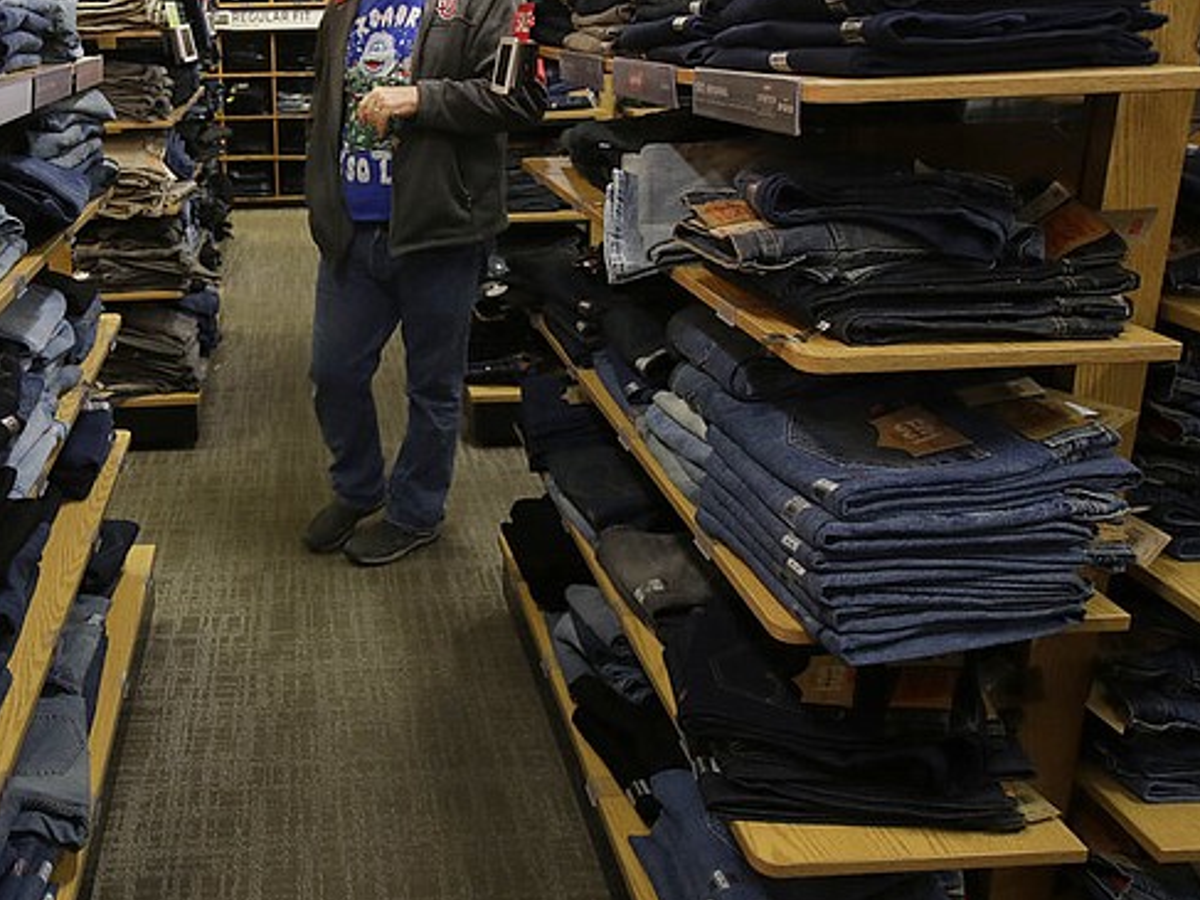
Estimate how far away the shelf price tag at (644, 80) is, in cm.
199.2
